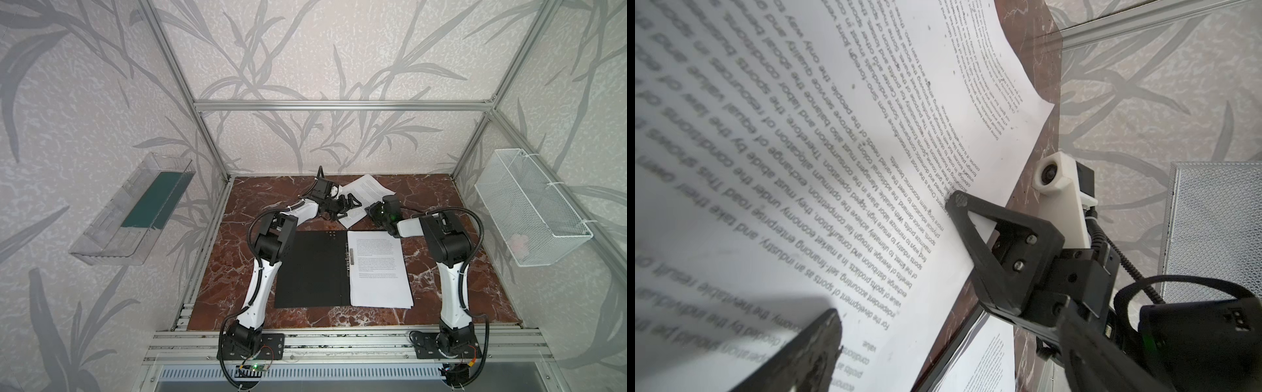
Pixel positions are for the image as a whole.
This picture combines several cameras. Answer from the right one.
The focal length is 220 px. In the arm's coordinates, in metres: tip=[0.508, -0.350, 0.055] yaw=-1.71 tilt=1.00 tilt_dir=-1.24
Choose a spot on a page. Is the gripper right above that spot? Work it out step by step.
Page: at (804, 135)
Going straight down, the gripper lands at: (884, 293)
Offset right in the picture ≈ -0.036 m
Offset up in the picture ≈ 0.072 m
Picture right, in the arm's axes = (cos(yaw), sin(yaw)) = (cos(-1.71), sin(-1.71)) = (-0.139, -0.990)
Picture up, in the arm's axes = (-sin(yaw), cos(yaw)) = (0.990, -0.139)
Move = offset right * picture right + offset up * picture up = -0.036 * (-0.139, -0.990) + 0.072 * (0.990, -0.139) = (0.076, 0.026) m
Target = tip + move = (0.508, -0.350) + (0.076, 0.026) = (0.584, -0.324) m
Distance to move = sqrt(0.076^2 + 0.026^2) = 0.080 m
Lined up (within 0.02 m)? 0.080 >= 0.02, so no
